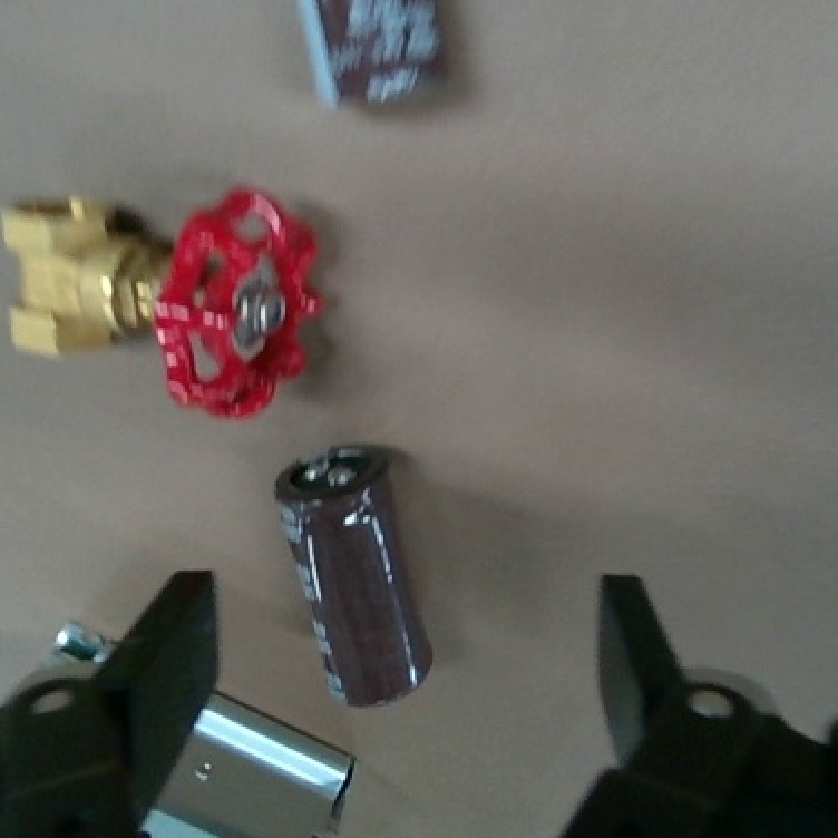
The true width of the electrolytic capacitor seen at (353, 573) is 1.1 inches.
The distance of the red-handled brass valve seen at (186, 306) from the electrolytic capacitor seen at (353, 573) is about 3.3 inches.
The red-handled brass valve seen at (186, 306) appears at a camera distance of 6.9 inches.
